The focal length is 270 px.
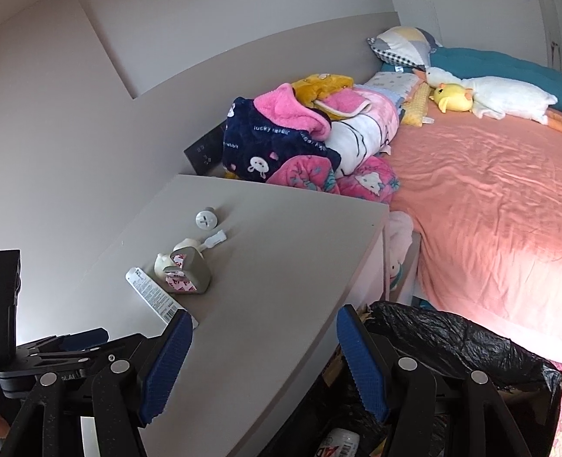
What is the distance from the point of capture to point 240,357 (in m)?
0.231

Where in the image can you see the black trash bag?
(481, 357)

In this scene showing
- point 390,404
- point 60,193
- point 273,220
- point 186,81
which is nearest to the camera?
point 390,404

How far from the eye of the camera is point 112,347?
145 millimetres

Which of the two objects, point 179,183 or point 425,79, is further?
point 425,79

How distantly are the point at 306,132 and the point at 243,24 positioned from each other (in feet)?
1.522

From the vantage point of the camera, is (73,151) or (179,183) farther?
(179,183)

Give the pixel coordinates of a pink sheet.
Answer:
(503,196)

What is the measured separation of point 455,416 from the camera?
0.186 feet

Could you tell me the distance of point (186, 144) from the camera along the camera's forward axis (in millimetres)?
607

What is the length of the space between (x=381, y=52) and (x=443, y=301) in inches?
55.75

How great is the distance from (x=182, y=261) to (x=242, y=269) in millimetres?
73

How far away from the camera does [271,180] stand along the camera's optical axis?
1.763 feet

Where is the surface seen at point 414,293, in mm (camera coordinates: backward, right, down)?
(-784, 444, 208)

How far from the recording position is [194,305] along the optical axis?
0.296 m

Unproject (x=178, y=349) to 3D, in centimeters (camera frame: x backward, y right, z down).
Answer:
(-9.4, -4.1, 4.9)

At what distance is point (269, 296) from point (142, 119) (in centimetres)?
48.7

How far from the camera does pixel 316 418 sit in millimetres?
305

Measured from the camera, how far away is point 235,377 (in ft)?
0.714
